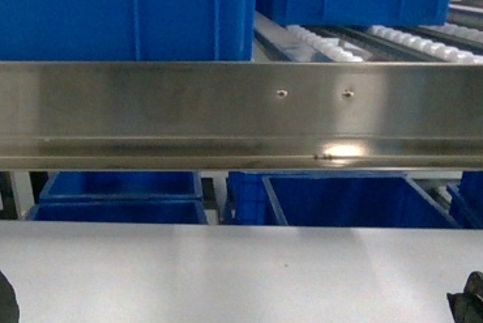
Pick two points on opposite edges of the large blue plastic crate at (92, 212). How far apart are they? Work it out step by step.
True size ≈ 35.0 cm
Endpoints: (29, 212), (204, 212)
Size in the image = 204 - 29 = 175 px
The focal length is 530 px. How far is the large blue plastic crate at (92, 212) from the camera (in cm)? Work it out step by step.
Distance = focal length * true size / size in the image = 530 * 35.0 / 175 = 106.0 cm
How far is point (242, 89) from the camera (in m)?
0.456
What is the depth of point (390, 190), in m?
1.246
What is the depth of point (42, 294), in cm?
47.1
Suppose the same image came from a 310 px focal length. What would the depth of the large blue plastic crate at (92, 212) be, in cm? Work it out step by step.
Distance = focal length * true size / size in the image = 310 * 35.0 / 175 = 62.0 cm
